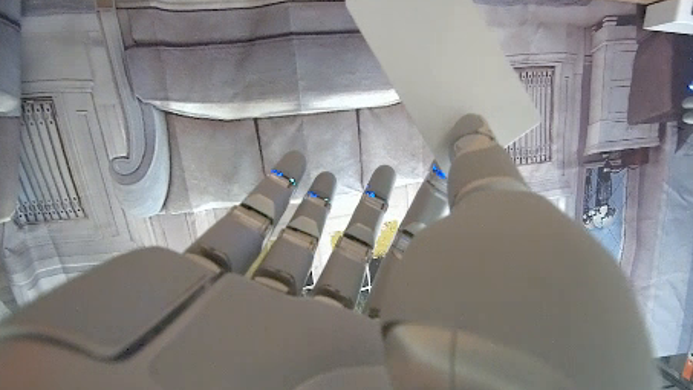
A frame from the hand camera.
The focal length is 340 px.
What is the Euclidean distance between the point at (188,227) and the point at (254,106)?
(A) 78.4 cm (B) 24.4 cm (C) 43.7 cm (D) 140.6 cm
B

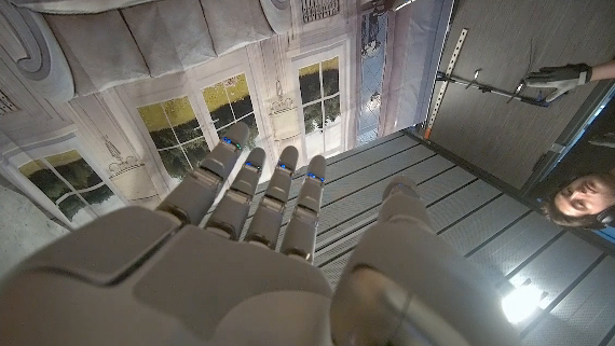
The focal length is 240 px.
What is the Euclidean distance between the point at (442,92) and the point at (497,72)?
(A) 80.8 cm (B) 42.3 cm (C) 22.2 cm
B

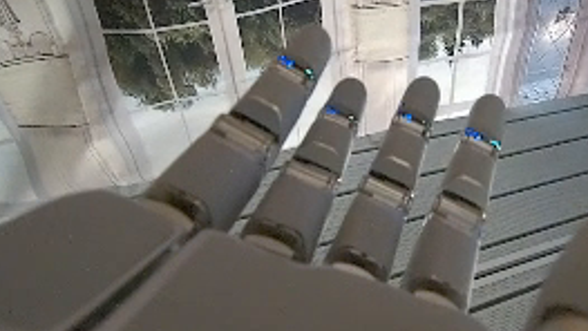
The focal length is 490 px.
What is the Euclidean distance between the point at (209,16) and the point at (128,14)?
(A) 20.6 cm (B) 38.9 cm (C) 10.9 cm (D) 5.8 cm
C

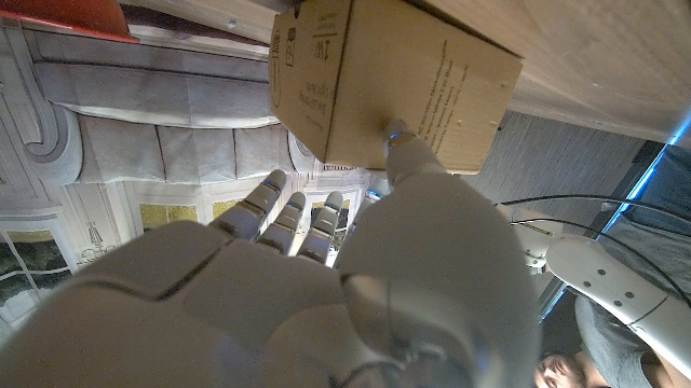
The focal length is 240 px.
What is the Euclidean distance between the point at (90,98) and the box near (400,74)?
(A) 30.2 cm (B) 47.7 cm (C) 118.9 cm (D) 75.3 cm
D

